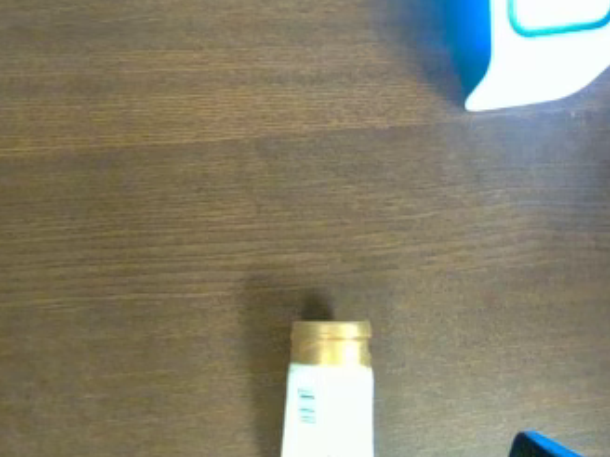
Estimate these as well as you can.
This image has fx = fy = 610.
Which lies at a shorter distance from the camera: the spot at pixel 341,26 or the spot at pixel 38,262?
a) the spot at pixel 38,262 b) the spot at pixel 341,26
a)
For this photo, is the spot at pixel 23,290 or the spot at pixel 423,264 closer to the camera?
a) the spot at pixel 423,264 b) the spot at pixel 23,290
b)
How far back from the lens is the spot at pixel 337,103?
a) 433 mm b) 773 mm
a)
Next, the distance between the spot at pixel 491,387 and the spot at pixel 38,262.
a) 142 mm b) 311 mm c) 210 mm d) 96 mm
b)
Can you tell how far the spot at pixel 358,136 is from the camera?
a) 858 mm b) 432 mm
b)
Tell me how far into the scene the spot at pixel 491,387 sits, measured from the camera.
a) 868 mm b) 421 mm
b)
